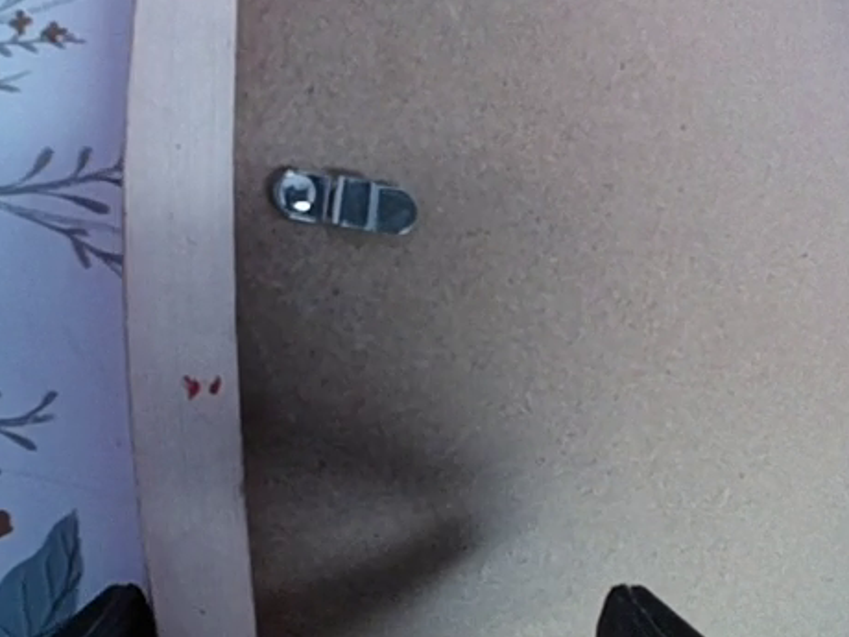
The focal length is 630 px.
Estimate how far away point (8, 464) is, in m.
0.09
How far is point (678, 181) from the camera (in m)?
0.14
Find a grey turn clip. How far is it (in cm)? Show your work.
Location: (340, 200)
Endpoints: (271, 191), (416, 210)
Apparent size = √((416 - 271)² + (210 - 191)²) = 146 px
True size ≈ 2.7 cm
Depth = focal length · true size / apparent size = 630 · 2.7 / 146 = 11.7 cm
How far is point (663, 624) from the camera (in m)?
0.08
